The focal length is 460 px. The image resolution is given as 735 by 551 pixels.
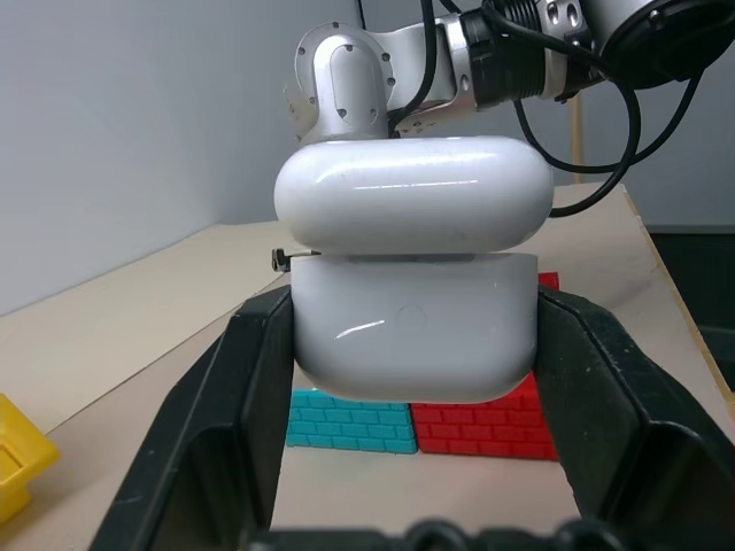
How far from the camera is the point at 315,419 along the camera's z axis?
0.223 metres

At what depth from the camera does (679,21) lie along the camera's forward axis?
21.8 centimetres

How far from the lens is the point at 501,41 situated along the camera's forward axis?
0.834ft

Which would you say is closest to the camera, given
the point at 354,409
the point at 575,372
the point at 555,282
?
the point at 575,372

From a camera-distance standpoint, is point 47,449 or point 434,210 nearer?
point 434,210

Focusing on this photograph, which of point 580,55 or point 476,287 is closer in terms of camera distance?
point 476,287

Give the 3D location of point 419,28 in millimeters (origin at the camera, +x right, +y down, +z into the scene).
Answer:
(31, -144, 256)

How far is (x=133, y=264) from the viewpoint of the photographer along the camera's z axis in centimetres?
77.4

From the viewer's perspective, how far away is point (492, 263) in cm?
8.6

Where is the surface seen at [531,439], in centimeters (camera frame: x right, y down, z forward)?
(6.9, 6.8, 18.8)

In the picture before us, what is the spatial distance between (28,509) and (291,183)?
0.832ft

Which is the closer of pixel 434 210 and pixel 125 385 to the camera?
pixel 434 210

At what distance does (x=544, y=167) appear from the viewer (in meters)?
0.080

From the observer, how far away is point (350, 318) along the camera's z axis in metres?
0.089

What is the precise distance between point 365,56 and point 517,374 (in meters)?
0.207

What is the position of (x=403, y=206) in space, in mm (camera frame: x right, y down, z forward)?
(6, -13, 78)

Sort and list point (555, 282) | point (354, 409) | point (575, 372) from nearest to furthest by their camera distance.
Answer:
1. point (575, 372)
2. point (354, 409)
3. point (555, 282)

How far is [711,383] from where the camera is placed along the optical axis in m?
0.214

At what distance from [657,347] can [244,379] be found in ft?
0.857

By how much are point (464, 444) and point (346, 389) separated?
0.130 m

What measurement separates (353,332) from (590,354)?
42 mm

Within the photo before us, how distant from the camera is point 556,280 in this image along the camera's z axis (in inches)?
11.91

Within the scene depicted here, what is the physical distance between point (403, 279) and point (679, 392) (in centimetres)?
4.7
